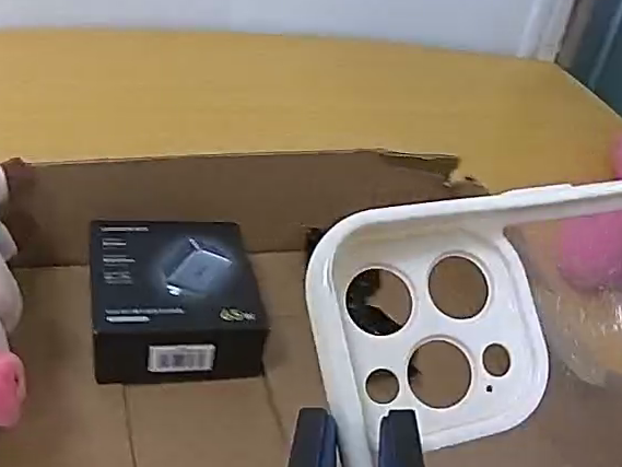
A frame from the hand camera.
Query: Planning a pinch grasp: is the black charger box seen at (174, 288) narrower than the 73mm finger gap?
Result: No
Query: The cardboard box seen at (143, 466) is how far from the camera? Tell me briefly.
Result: Close to 334mm.
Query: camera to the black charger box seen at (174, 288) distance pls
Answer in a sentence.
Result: It's roughly 381mm from the lens.
